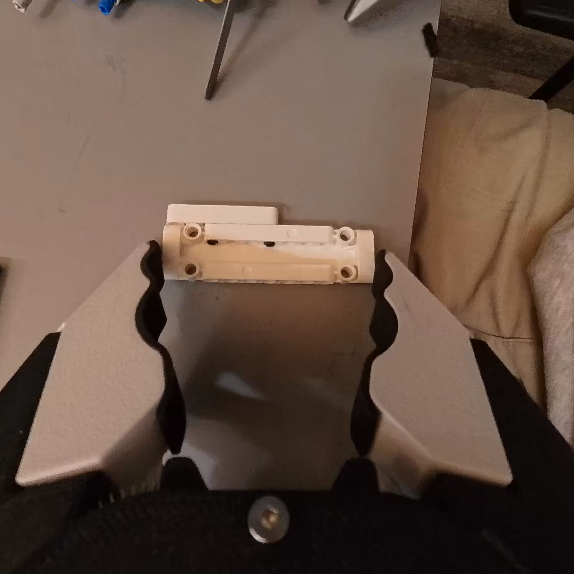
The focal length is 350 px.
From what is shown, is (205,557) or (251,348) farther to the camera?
(251,348)

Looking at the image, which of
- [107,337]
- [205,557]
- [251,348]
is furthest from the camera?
[251,348]

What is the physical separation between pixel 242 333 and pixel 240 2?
16.8cm

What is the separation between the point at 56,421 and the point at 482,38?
4.686 feet

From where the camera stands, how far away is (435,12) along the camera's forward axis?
0.19 meters

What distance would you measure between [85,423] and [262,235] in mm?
97

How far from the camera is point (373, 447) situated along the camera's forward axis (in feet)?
0.24

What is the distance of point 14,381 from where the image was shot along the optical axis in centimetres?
7.3

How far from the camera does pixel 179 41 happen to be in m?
0.17

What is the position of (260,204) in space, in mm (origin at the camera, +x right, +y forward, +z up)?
(-12, 155, 37)

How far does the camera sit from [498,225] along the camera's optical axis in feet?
0.64

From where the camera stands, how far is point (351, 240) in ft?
0.48

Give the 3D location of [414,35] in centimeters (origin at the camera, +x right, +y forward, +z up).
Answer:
(6.5, 18.2, 13.1)

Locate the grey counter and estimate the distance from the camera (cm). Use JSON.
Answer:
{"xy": [85, 138], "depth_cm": 15.3}

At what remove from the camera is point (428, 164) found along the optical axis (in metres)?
0.21

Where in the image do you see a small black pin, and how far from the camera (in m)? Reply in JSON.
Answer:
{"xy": [429, 38], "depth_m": 0.179}

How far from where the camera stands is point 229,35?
17.1 cm

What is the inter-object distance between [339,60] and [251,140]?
0.208ft

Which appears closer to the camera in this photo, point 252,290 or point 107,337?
point 107,337
